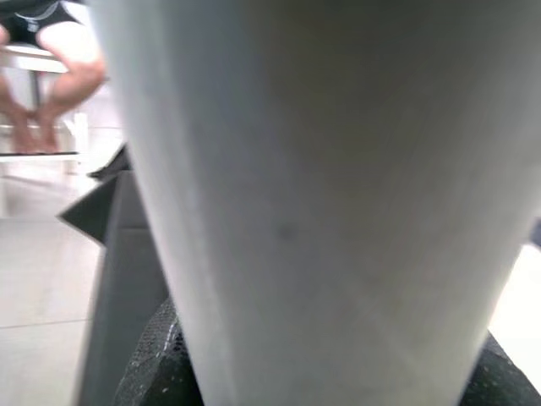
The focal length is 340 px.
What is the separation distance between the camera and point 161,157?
0.190 feet

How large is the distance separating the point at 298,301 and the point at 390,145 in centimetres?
3.2

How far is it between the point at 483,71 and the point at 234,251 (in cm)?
4.5

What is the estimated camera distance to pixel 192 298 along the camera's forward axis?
0.067 m

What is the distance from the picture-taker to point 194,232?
0.060 meters

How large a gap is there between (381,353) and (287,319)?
1.9 centimetres

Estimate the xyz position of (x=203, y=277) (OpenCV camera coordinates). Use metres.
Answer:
(-0.012, 0.014, 0.064)

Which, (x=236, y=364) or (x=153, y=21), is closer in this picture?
(x=153, y=21)

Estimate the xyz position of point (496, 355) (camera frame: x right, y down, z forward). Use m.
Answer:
(0.044, 0.030, 0.066)

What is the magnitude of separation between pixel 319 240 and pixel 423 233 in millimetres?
16

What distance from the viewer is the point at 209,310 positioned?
6.6cm

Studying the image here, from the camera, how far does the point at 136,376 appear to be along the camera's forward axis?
2.47 inches

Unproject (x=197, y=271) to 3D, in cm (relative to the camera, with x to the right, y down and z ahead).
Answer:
(-1.3, 1.4, 6.4)

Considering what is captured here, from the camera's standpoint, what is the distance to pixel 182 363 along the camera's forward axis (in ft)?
0.219

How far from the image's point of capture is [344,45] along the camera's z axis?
4.5cm

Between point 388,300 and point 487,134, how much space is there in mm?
30

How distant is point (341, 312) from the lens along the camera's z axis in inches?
2.43

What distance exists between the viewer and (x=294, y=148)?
0.050 metres
